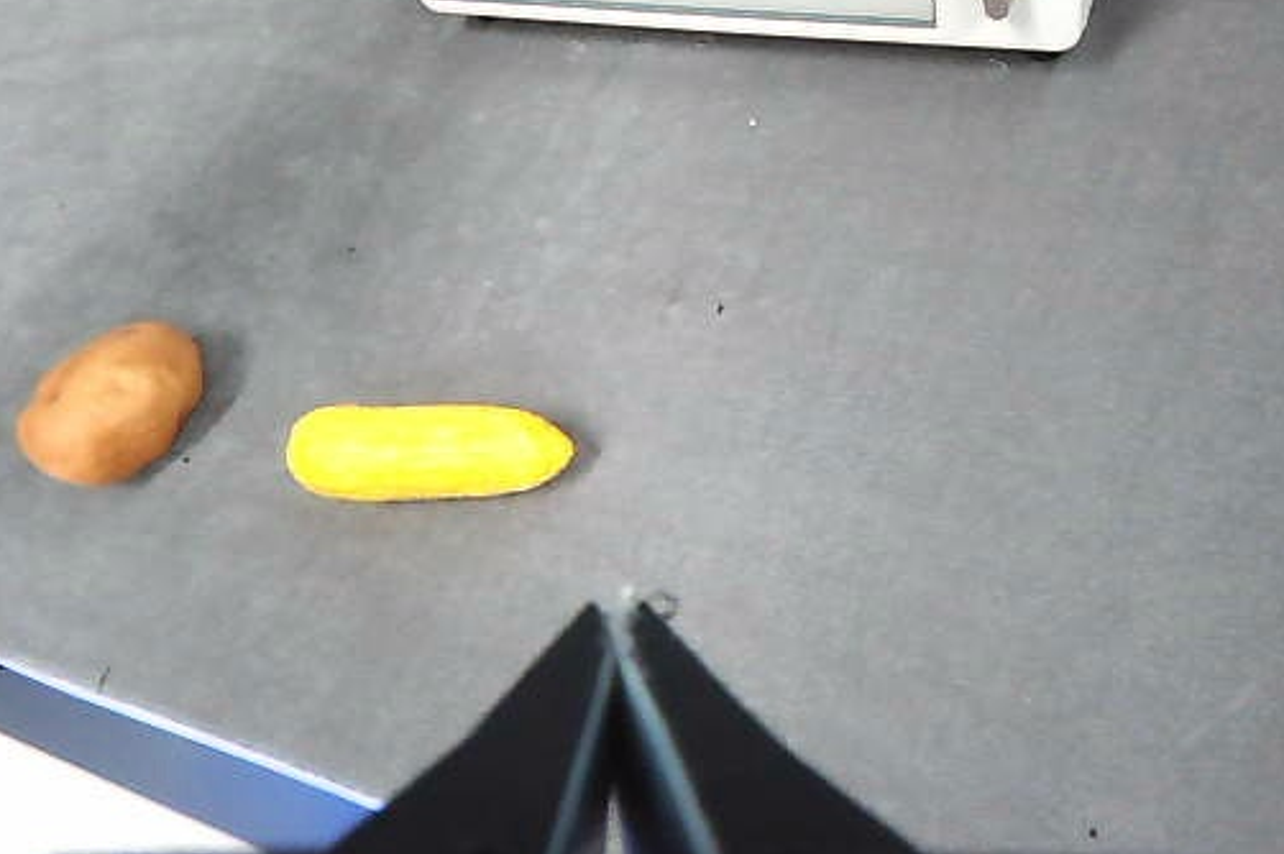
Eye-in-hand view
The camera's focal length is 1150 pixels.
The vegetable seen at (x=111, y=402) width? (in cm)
about 6.7 cm

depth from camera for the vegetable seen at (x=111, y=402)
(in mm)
about 551 mm

